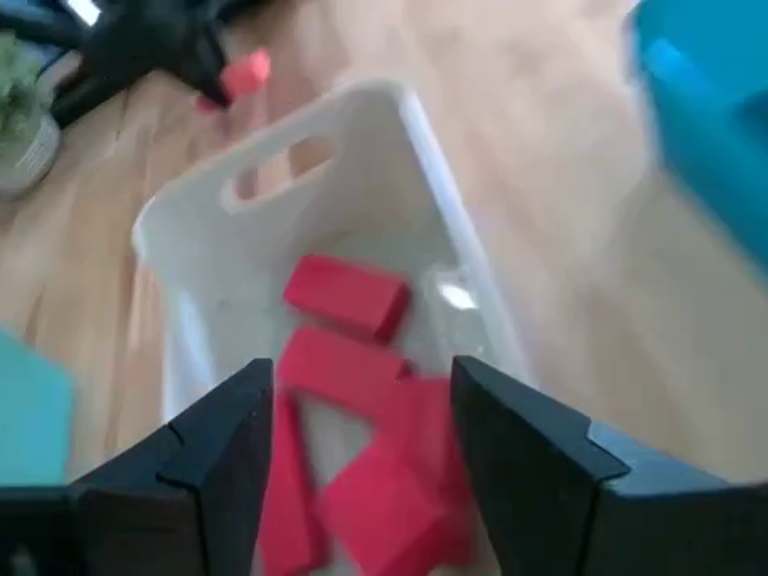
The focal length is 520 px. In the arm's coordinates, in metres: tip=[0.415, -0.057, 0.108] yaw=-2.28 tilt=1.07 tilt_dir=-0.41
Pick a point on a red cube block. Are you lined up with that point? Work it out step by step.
Red cube block: at (293, 538)
Where the gripper would land if lowered vertically: (492, 503)
Error right in the picture ~ -0.074 m
Error up in the picture ~ -0.009 m
Picture right, in the arm's axes = (cos(yaw), sin(yaw)) = (cos(-2.28), sin(-2.28)) = (-0.651, -0.759)
Picture up, in the arm's axes = (-sin(yaw), cos(yaw)) = (0.759, -0.651)
Move = error right * picture right + error up * picture up = -0.074 * (-0.651, -0.759) + (-0.009) * (0.759, -0.651) = (0.041, 0.062) m
Target = tip + move = (0.415, -0.057) + (0.041, 0.062) = (0.456, 0.005) m
Length of the move = sqrt(0.041**2 + 0.062**2) = 0.074 m
Lined up (within 0.02 m)? 0.074 >= 0.02, so no
